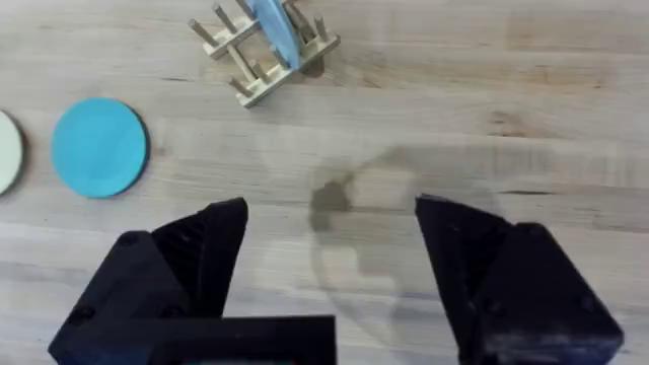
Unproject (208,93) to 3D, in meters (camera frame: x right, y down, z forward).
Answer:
(-0.138, -0.095, 0.423)

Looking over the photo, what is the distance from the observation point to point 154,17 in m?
0.430

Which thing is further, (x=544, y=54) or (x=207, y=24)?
(x=207, y=24)

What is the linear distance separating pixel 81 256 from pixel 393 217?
366 millimetres

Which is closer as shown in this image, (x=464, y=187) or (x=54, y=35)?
(x=464, y=187)

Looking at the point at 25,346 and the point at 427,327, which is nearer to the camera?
the point at 427,327

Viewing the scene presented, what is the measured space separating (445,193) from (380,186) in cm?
6.9

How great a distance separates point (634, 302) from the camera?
379 mm

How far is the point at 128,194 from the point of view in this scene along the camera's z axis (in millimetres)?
431

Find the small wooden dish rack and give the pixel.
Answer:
[259, 61]

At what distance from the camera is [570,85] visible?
15.22 inches

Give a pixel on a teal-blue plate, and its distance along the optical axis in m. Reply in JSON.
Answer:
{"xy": [98, 147], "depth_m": 0.430}

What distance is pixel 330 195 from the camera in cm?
40.9

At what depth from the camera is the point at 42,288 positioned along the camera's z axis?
1.441 feet

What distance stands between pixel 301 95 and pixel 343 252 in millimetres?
180

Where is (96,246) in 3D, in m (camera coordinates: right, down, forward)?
(-0.272, 0.082, 0.433)

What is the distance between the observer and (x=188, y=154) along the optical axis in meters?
0.425

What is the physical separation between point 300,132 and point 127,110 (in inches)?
7.92

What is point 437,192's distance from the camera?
0.398m

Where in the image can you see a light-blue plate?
(273, 24)
